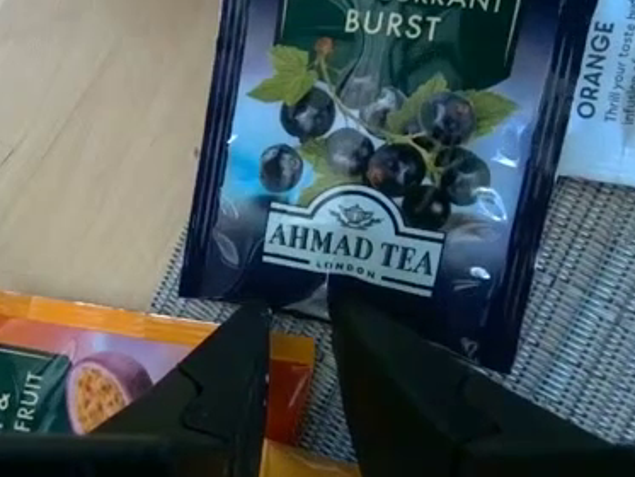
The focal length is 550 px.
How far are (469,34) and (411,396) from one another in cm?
6.7

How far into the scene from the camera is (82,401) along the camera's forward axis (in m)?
0.107

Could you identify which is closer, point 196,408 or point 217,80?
point 196,408

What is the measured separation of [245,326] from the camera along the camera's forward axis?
0.089 m

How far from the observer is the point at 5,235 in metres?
0.116

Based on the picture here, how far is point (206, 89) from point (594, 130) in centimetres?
7.5

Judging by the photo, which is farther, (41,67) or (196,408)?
(41,67)

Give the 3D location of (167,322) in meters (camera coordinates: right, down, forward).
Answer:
(-0.030, 0.017, 0.107)

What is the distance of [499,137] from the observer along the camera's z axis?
10.3 centimetres

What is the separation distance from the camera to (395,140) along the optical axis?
104 mm

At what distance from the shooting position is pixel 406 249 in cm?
10.3

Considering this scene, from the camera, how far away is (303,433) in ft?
0.337

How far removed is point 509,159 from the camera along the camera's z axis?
103 mm

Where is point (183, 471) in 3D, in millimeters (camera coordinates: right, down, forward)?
(-9, 16, 36)

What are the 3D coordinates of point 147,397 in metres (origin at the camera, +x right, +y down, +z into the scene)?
(-0.020, 0.019, 0.064)

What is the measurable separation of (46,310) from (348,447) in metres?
0.067

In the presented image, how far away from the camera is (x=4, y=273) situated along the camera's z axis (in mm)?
115

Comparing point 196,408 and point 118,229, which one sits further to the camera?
point 118,229

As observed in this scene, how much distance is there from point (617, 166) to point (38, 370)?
0.387ft
